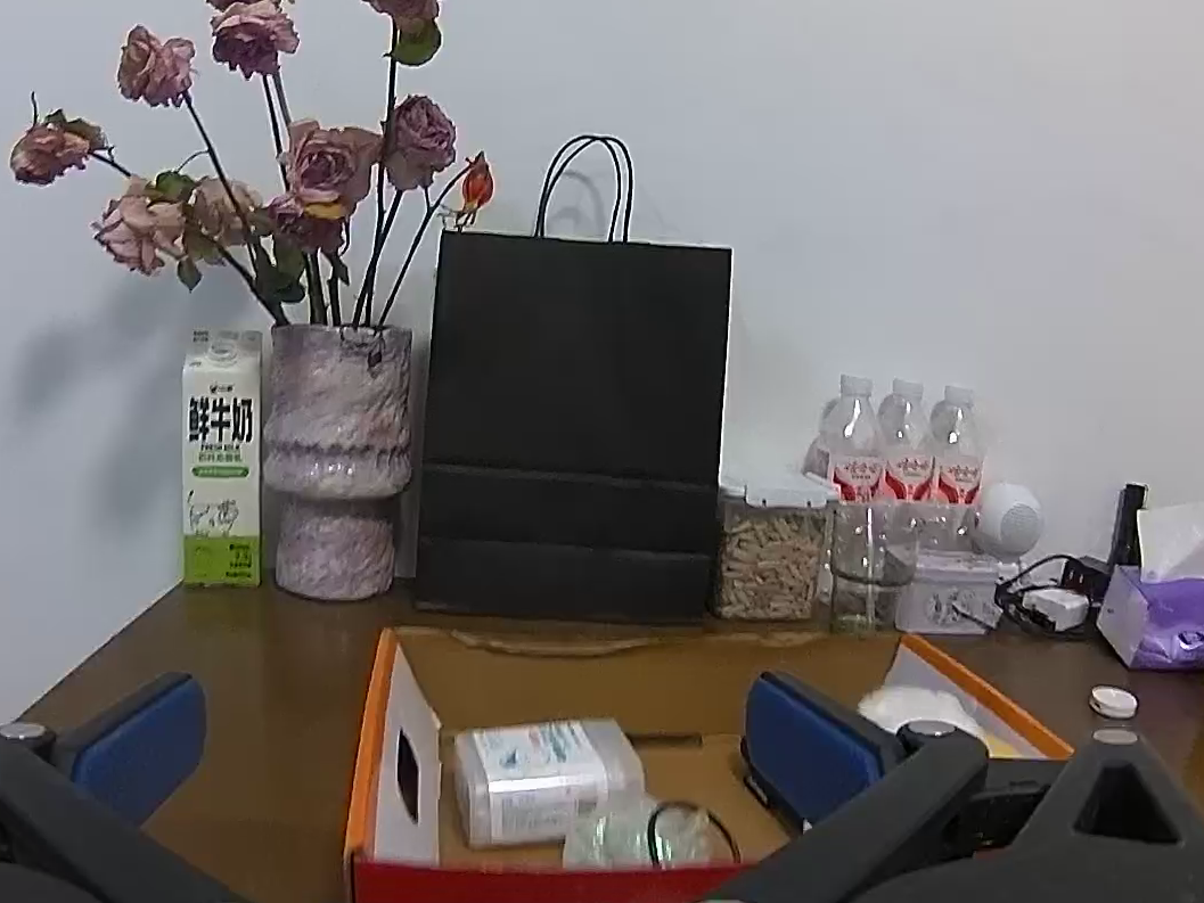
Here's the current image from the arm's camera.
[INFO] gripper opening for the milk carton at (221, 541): 0.070 m
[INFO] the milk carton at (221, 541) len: 0.231 m
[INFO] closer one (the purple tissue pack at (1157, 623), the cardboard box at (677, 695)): the cardboard box
